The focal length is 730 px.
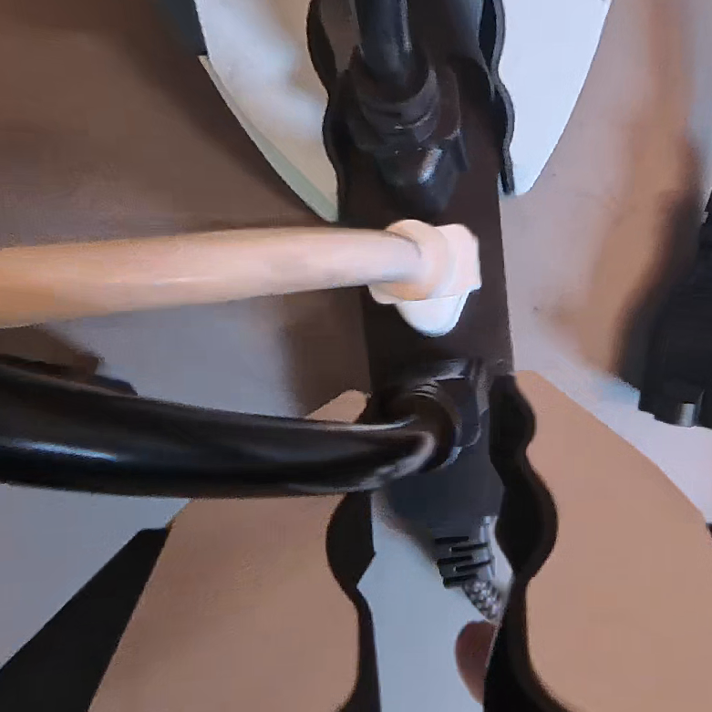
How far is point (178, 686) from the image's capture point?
2.82 inches

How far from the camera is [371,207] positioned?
0.186 meters

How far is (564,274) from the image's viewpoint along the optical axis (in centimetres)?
20.9

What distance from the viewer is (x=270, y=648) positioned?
0.245 feet

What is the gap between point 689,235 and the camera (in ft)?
0.666
